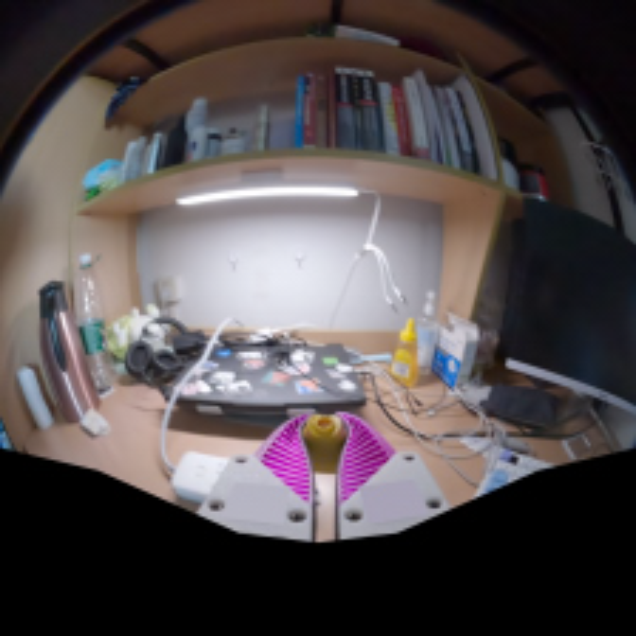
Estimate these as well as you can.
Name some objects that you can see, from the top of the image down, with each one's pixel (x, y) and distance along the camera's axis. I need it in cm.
book: [404, 134]; 37.2 cm
black headphones: [140, 362]; 48.1 cm
yellow glue bottle: [404, 367]; 51.9 cm
black laptop with stickers: [276, 379]; 44.3 cm
yellow glue bottle: [325, 435]; 12.6 cm
white power strip: [194, 478]; 23.1 cm

